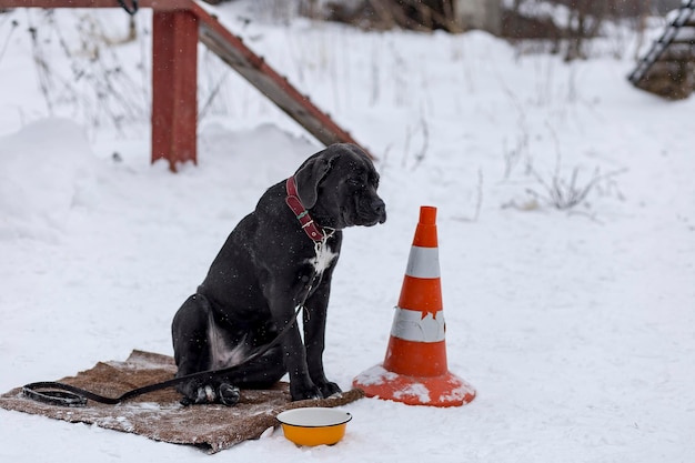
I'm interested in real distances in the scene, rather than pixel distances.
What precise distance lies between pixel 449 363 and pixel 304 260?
6.16ft

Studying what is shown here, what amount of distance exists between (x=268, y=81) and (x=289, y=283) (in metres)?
6.39

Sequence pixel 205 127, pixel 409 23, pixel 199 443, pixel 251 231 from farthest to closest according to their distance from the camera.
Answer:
pixel 409 23, pixel 205 127, pixel 251 231, pixel 199 443

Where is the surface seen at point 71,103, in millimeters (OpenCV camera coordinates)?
(-2923, -1353, 18406)

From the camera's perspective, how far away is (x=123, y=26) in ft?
82.8

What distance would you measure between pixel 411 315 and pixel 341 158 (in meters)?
1.23

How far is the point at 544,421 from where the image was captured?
6.82 meters

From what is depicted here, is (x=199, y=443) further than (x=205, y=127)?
No

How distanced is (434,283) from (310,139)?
742 centimetres

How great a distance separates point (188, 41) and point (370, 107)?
19.1 feet

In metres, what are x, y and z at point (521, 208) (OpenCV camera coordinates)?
(1.37, -0.18, 13.69)

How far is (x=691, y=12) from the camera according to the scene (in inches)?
696

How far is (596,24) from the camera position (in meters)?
25.1

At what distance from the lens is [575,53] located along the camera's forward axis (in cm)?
2397

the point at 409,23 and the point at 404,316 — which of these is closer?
the point at 404,316

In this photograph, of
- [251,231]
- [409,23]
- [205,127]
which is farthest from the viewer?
[409,23]

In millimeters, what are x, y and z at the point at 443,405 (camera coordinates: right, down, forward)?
(393, 713, 7102)

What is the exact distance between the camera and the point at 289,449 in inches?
236

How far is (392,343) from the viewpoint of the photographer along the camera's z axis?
7641mm

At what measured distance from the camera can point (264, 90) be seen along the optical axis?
13.5m

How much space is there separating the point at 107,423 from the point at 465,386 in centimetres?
185

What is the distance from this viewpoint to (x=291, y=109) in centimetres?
1348

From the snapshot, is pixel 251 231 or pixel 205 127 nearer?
pixel 251 231
